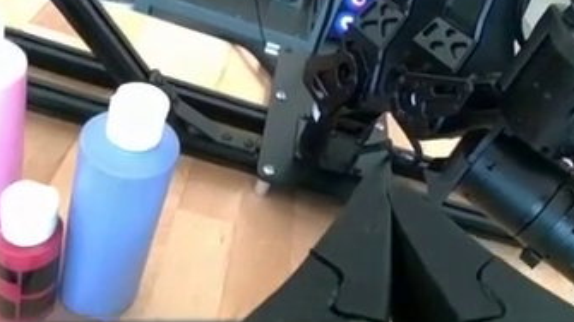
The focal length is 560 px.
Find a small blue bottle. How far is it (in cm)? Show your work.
Location: (127, 158)
Edges: (73, 193), (161, 206)
Span in pixels = √((161 − 73)² + (206 − 193)²) = 89 px
Real span ≈ 4.5 cm
Depth = focal length × real span / span in pixels = 560 × 4.5 / 89 = 28.3 cm
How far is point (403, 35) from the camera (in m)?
0.384
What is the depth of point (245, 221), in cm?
44.9
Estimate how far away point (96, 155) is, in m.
0.272
